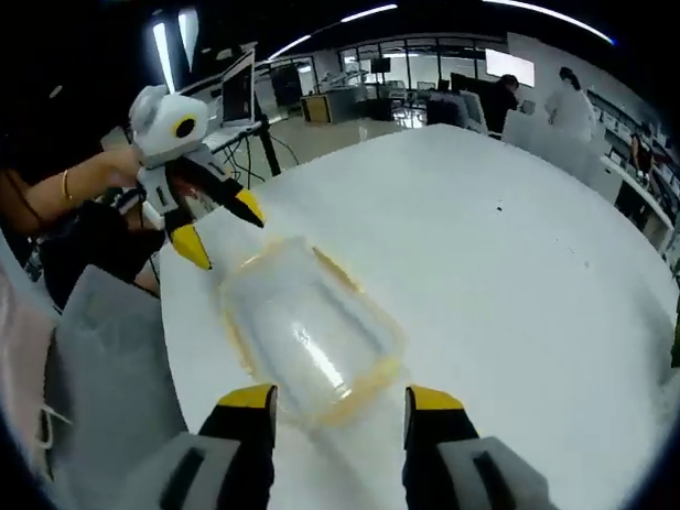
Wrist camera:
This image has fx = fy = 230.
Input: What is the distance between the camera and the surface at (386, 414)?
Output: 16.9 centimeters
Input: Tell me the distance from the camera to the surface at (303, 239).
Output: 36.9 centimeters
Input: need distance the surface at (281, 110) to the surface at (503, 358)
Output: 614.8 centimeters
